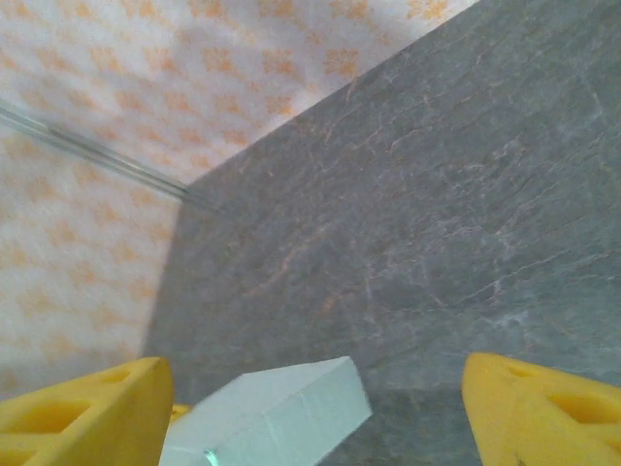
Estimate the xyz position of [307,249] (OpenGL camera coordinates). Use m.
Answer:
(-0.010, -0.027, -0.513)

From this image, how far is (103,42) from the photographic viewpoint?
0.566m

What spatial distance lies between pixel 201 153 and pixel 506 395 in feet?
2.684

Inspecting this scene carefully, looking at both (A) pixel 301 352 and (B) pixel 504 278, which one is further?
(A) pixel 301 352

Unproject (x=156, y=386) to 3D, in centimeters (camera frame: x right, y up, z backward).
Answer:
(-3.6, -3.6, -8.5)

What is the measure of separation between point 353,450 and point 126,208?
2.449ft

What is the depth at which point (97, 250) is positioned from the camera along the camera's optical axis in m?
0.813

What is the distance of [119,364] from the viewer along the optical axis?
795 millimetres

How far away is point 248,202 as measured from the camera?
68.2 cm

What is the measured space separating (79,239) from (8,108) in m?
0.283

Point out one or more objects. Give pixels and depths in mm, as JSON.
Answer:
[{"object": "box", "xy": [277, 413], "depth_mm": 211}]

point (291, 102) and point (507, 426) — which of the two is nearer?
point (507, 426)

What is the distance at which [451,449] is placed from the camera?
0.293 m

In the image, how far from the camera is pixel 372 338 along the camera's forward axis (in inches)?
15.18

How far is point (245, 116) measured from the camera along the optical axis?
2.246 ft

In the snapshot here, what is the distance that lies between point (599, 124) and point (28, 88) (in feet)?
2.820

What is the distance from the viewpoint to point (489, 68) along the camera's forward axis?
39.5 centimetres
